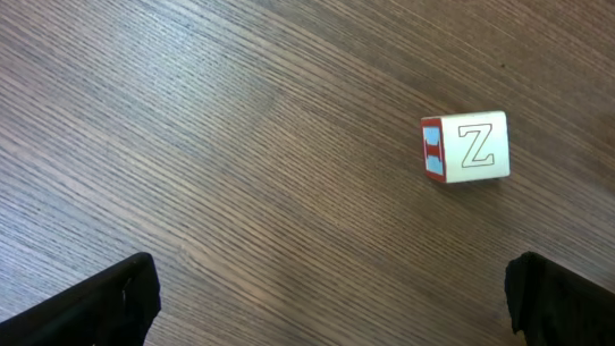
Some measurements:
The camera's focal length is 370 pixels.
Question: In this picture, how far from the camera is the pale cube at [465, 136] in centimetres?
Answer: approx. 16.3 cm

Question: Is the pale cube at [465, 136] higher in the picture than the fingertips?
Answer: yes

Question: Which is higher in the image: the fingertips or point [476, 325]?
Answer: the fingertips

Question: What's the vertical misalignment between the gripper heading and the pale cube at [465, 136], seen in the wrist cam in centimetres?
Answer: up 0.3 cm

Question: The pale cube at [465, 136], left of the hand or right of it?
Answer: right

